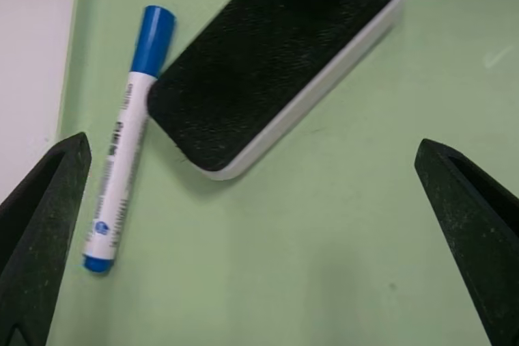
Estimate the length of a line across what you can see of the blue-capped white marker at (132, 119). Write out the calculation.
Real span ≈ 14.3 cm
Endpoints: (94, 272), (161, 7)
Span in pixels = √((161 - 94)² + (272 - 7)²) = 273 px
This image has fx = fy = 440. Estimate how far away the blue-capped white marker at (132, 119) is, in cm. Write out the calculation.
Distance = focal length · real span / span in pixels = 440 · 14.3 / 273 = 23.0 cm
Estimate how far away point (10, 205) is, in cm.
9.1
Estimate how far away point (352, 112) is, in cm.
21.1
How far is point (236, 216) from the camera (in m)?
0.22
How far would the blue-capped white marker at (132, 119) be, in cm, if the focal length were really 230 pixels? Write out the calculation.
Distance = focal length · real span / span in pixels = 230 · 14.3 / 273 = 12.0 cm
